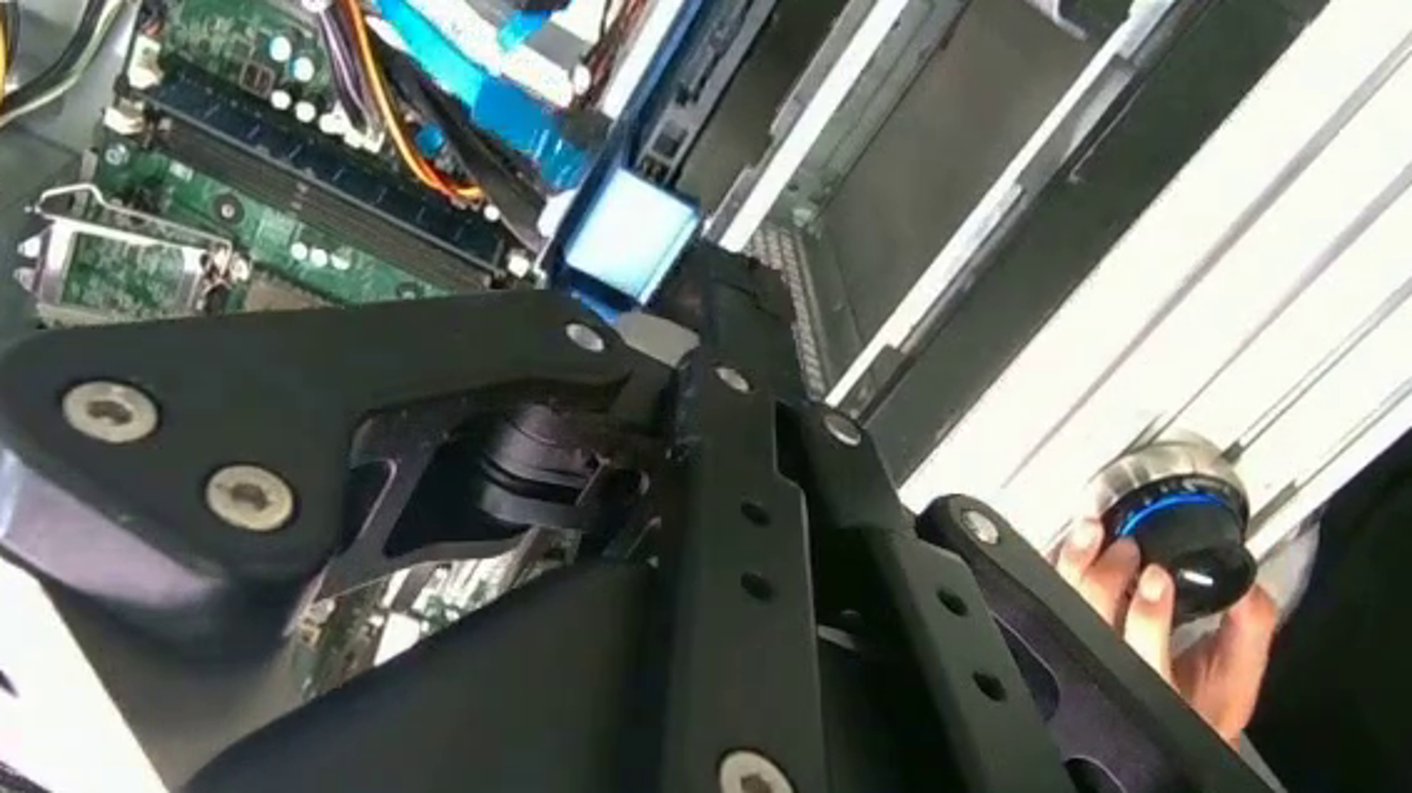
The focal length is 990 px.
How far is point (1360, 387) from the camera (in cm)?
42.6
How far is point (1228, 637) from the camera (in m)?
0.446
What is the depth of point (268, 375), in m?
0.082
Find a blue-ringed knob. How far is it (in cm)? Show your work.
Position in the image: (1173, 512)
Endpoints: (1143, 447), (1226, 612)
Span in the image = √((1226 − 1143)² + (612 − 447)²) = 185 px
Physical span ≈ 7.7 cm
Depth = focal length × physical span ÷ span in the image = 990 × 7.7 ÷ 185 = 41.2 cm
